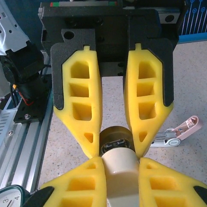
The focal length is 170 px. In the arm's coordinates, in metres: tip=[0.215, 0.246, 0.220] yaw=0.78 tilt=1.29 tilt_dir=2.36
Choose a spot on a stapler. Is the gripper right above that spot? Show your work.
Stapler: at (179, 132)
Spot straight below the gripper: (123, 167)
Gap right in the picture ≈ 0.107 m
Gap up in the picture ≈ 0.163 m
Picture right, in the arm's axes = (cos(yaw), sin(yaw)) = (cos(0.78), sin(0.78)) = (0.711, 0.703)
Picture up, in the arm's axes = (-sin(yaw), cos(yaw)) = (-0.703, 0.711)
Move = gap right × picture right + gap up × picture up = 0.107 × (0.711, 0.703) + 0.163 × (-0.703, 0.711) = (-0.039, 0.191) m
New position = tip + move = (0.215, 0.246) + (-0.039, 0.191) = (0.176, 0.437) m
Length of the move = √((-0.039)² + 0.191²) = 0.195 m
Lined up (within 0.02 m)? 0.195 ≥ 0.02, so no
